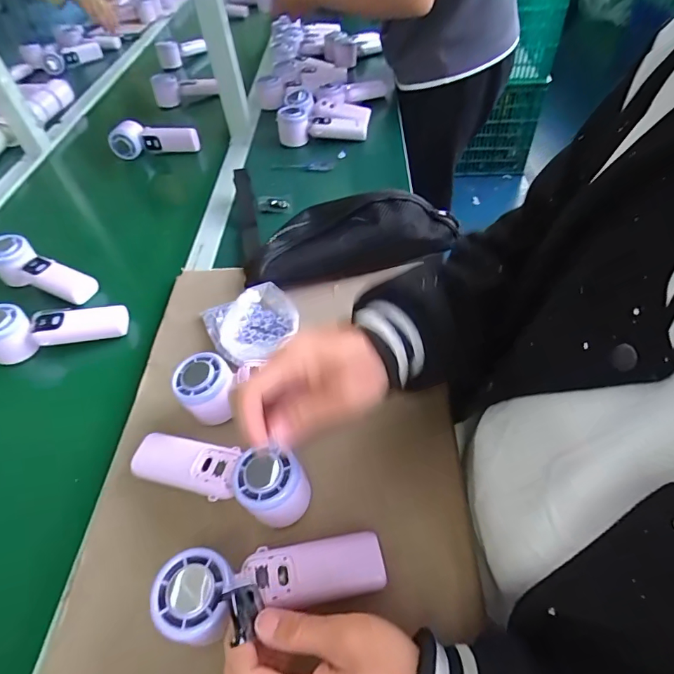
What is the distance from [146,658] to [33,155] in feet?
3.22

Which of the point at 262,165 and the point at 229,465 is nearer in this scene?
the point at 229,465

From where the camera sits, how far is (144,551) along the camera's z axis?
36.3 centimetres

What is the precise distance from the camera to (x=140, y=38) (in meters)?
1.41

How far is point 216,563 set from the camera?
12.47 inches

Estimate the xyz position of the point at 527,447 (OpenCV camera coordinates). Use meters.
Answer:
(0.136, 0.079, 0.308)

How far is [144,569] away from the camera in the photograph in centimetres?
35.8

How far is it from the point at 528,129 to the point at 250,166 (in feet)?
5.58

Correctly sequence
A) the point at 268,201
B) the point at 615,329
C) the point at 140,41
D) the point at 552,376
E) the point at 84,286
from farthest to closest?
1. the point at 140,41
2. the point at 268,201
3. the point at 84,286
4. the point at 552,376
5. the point at 615,329

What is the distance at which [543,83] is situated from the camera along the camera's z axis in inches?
69.95

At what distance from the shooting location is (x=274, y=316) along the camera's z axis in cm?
52.8

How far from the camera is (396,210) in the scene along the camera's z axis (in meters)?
0.56

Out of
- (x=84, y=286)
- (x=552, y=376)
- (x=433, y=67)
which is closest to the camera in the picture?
(x=552, y=376)

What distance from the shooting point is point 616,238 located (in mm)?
249

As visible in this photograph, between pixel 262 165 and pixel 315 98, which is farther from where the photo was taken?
pixel 315 98

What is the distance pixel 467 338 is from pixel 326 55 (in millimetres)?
1074

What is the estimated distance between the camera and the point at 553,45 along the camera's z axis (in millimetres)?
1646

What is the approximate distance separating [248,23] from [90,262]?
1.06 m

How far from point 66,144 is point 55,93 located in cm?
13.9

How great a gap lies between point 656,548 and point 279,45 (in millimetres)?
1242

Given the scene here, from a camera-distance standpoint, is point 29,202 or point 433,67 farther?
point 29,202

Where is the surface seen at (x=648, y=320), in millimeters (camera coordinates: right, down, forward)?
(156, -8, 217)

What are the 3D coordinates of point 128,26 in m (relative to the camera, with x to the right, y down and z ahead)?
(-0.699, -1.039, 1.450)
